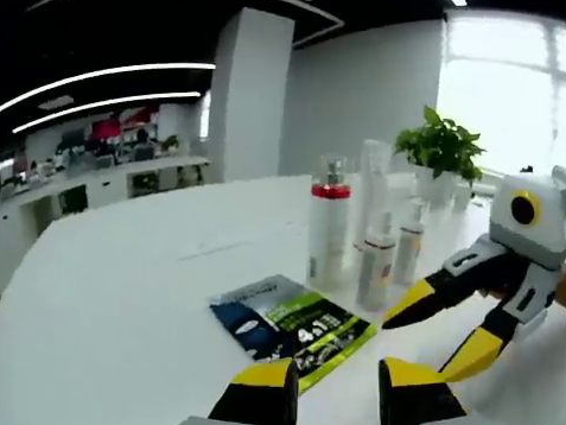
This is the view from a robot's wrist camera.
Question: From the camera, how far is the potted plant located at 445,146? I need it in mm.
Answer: Roughly 772 millimetres from the viewpoint.

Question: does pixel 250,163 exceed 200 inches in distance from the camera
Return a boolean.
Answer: false

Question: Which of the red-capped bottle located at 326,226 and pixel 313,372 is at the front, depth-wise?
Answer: Closer: pixel 313,372

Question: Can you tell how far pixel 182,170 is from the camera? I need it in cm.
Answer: That's 364.4 centimetres.

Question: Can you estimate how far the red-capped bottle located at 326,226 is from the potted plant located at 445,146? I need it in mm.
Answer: approx 783 millimetres

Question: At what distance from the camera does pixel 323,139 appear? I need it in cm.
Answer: 331.4 centimetres, roughly.

